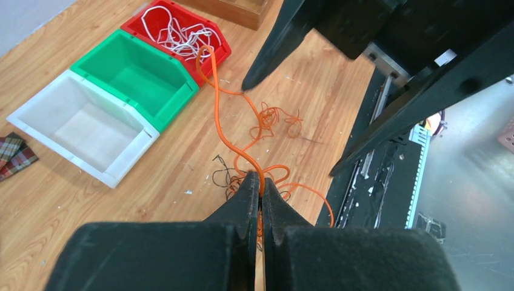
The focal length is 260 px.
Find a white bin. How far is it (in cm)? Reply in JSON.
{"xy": [79, 120], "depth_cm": 48.7}
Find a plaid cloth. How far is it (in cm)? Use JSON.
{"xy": [18, 156], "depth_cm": 44.4}
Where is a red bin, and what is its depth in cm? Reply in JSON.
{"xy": [156, 17], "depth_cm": 54.5}
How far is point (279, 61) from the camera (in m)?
0.172
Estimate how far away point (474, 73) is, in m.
0.119
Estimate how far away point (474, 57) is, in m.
0.116
